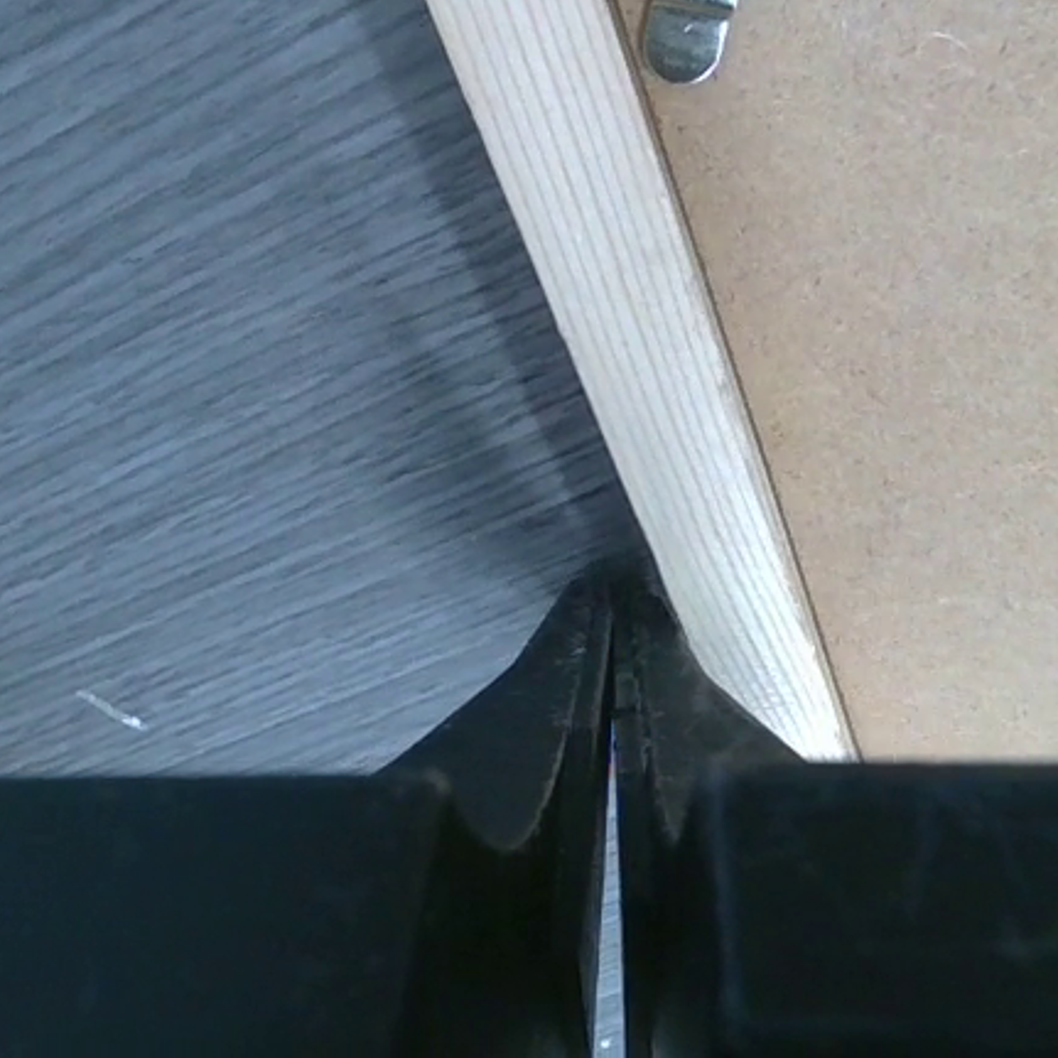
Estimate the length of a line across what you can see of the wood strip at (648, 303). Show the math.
Real span ≈ 1.5 cm
Edges: (566, 336), (703, 283)
Span in the image = √((703 − 566)² + (336 − 283)²) = 147 px
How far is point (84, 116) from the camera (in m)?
0.111
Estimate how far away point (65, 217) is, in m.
0.117
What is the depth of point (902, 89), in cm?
10.9
